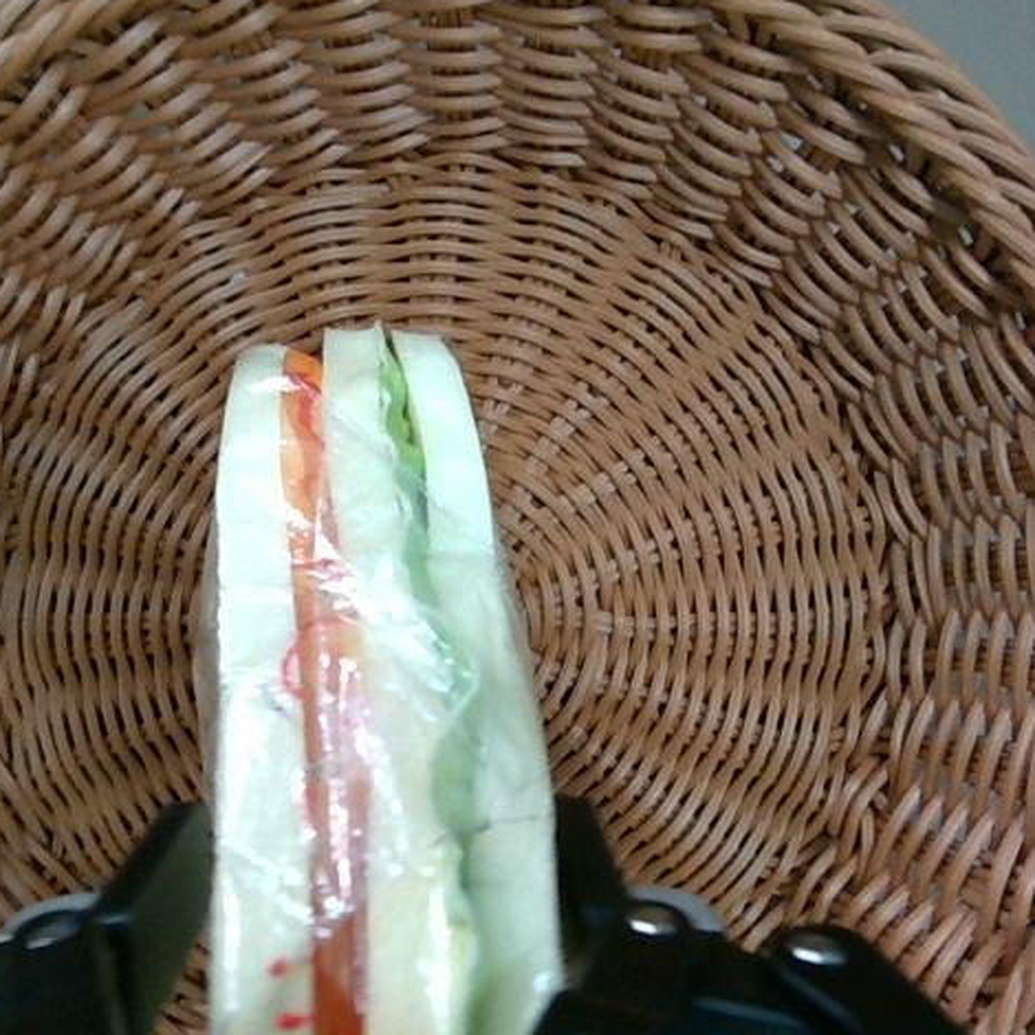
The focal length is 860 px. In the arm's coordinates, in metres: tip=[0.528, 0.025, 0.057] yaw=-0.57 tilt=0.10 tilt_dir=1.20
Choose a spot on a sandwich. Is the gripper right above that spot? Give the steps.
Sandwich: pixel (375, 749)
Spot straight below the gripper: (370, 792)
Gap right in the image ≈ 0.004 m
Gap up in the image ≈ 0.020 m
Image right, in the arm's axes = (cos(yaw), sin(yaw)) = (cos(-0.57), sin(-0.57)) = (0.842, -0.540)
Image up, in the arm's axes = (-sin(yaw), cos(yaw)) = (0.540, 0.842)
Move = gap right · image right + gap up · image up = 0.004 · (0.842, -0.540) + 0.020 · (0.540, 0.842) = (0.014, 0.015) m
New position = tip + move = (0.528, 0.025) + (0.014, 0.015) = (0.542, 0.040) m
Distance to move = √(0.014² + 0.015²) = 0.021 m
Lined up (within 0.02 m)? 0.021 ≥ 0.02, so no
